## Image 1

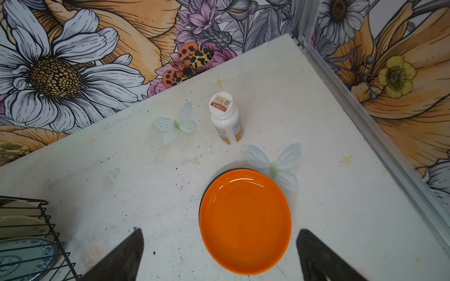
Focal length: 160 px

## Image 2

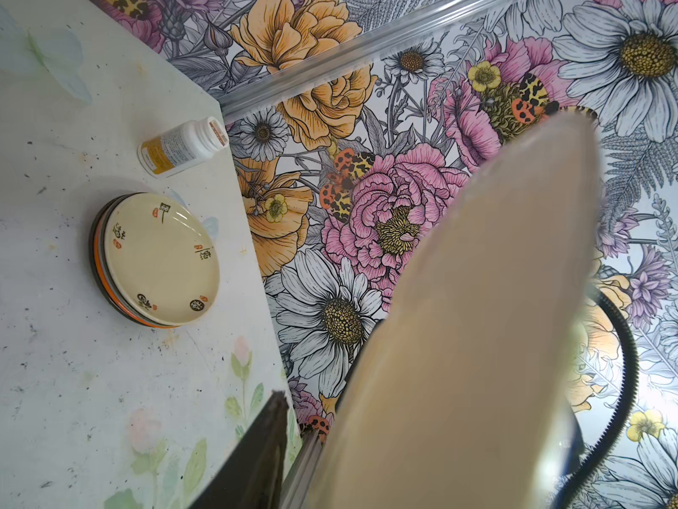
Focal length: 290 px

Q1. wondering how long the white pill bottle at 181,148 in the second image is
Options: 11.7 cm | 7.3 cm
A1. 11.7 cm

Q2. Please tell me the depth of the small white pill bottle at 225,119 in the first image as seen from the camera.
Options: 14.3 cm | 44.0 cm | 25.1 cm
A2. 25.1 cm

